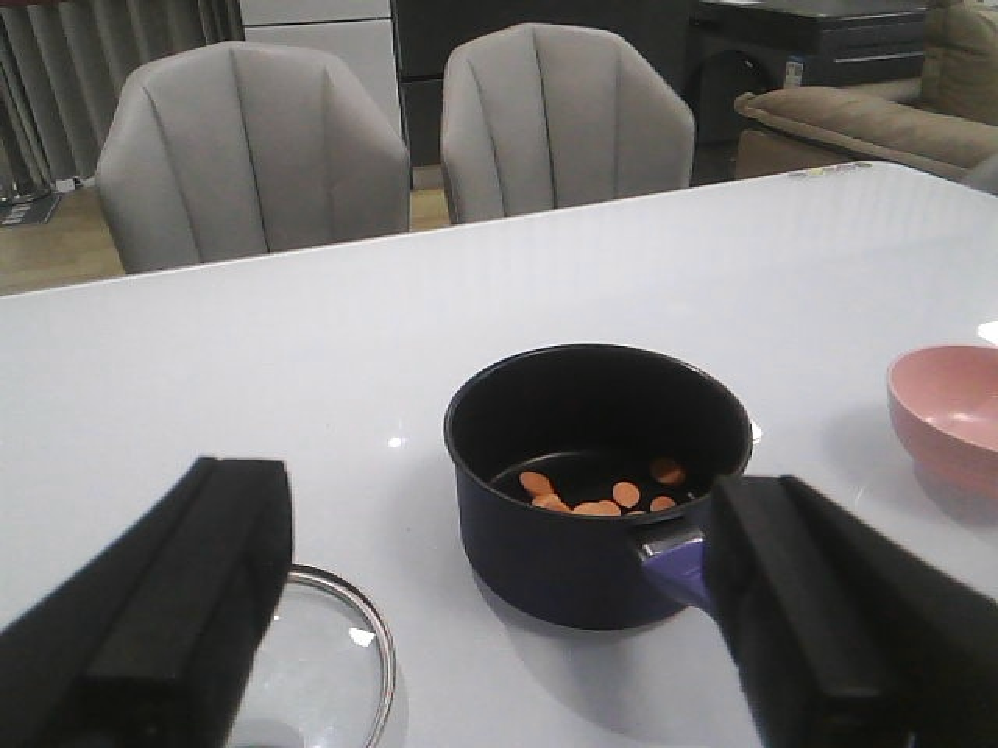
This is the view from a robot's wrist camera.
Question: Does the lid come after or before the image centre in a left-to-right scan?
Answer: Before.

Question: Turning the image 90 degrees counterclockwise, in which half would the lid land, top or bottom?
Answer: Bottom.

